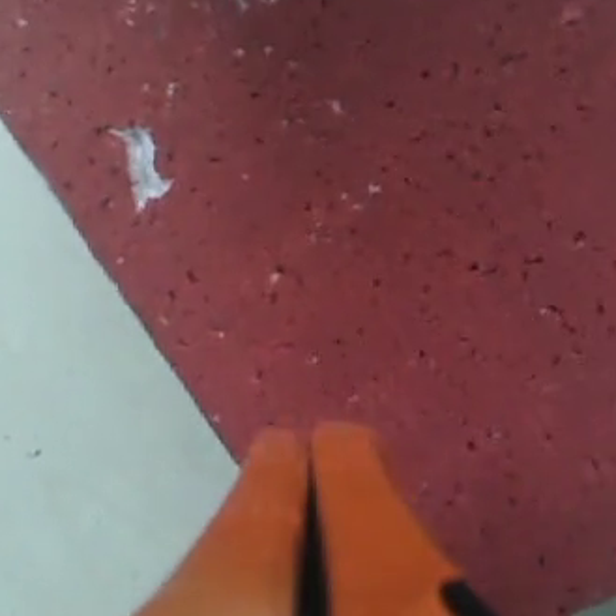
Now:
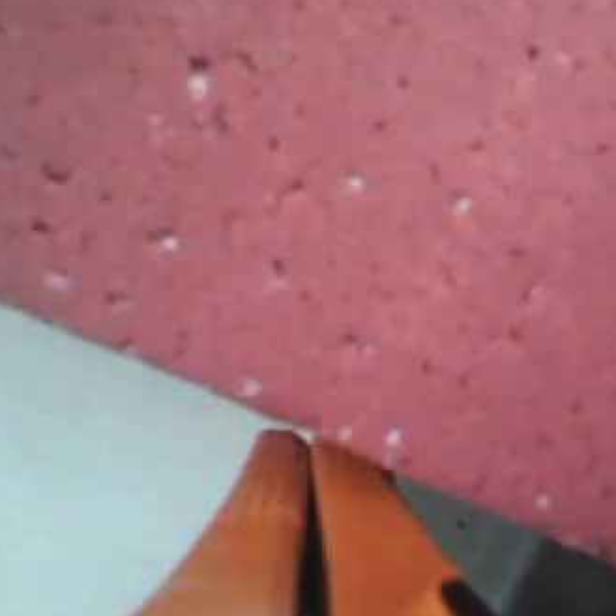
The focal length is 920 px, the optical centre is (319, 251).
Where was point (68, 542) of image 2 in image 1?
hidden
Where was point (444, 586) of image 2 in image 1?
on the gripper
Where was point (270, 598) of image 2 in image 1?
on the gripper
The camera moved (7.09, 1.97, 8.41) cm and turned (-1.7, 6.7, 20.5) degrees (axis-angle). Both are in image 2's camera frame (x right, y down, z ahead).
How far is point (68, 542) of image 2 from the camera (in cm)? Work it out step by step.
In image 1: hidden, so can't triangulate
Estimated depth: about 15.1 cm
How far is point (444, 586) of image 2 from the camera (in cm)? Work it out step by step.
In image 1: it moves with the camera, so can't triangulate
Estimated depth: about 8.1 cm
